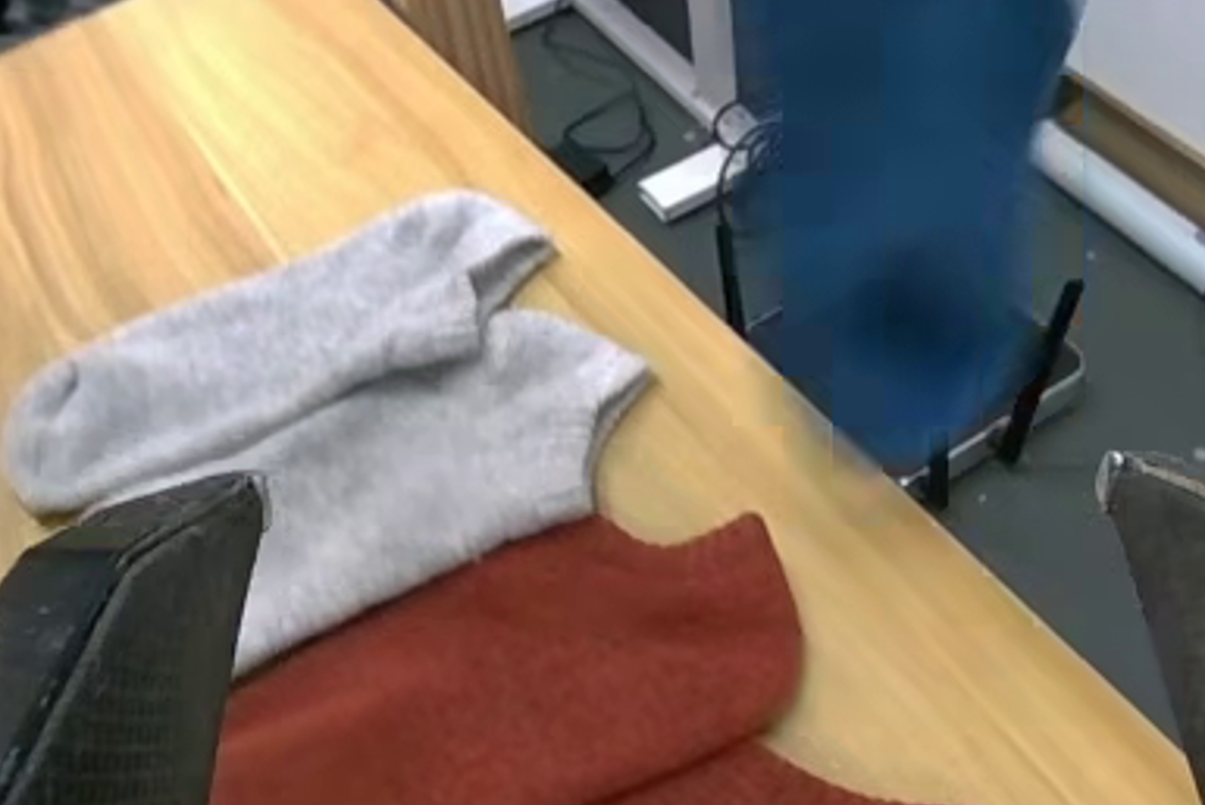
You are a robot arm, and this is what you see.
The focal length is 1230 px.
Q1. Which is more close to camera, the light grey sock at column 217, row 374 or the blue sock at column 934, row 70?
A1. blue sock

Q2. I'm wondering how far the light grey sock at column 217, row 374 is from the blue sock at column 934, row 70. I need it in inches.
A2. 9.5

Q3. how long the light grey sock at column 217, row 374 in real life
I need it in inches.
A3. 7.4

